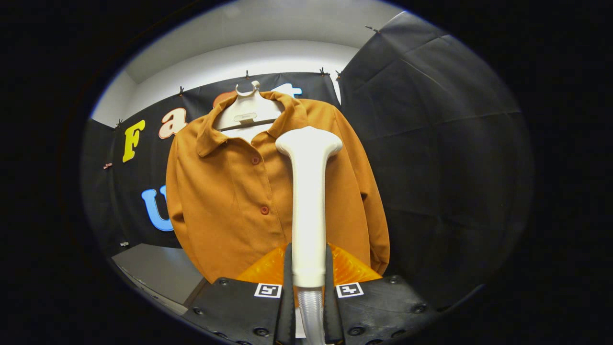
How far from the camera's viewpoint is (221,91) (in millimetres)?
757

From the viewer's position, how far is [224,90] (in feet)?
2.514

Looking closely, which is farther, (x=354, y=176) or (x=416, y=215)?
(x=416, y=215)

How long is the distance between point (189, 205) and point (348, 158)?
336mm

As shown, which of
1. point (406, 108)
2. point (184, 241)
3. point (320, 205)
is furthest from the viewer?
point (406, 108)

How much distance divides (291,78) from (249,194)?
1091mm

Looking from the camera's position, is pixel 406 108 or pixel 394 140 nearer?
pixel 406 108

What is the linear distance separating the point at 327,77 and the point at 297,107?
107.6 cm

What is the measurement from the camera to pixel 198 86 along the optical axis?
0.706 metres

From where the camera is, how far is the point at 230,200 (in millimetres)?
254

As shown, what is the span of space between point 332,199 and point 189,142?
333mm

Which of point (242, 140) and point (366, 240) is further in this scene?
point (366, 240)

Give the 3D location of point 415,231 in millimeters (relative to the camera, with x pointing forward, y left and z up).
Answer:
(545, -467, -269)

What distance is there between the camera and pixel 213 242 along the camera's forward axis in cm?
23.7

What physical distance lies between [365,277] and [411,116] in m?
0.687

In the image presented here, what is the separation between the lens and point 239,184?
0.850 ft

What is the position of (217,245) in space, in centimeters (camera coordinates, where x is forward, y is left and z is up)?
(23.8, 17.9, -14.6)

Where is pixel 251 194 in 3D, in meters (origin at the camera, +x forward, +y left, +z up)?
(0.259, 0.103, -0.031)

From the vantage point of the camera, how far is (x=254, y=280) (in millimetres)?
73

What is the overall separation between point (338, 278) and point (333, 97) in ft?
3.969

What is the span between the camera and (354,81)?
2.705 ft

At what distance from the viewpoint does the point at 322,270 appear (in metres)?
0.103

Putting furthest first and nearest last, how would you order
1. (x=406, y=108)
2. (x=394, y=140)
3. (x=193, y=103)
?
(x=193, y=103) > (x=394, y=140) > (x=406, y=108)
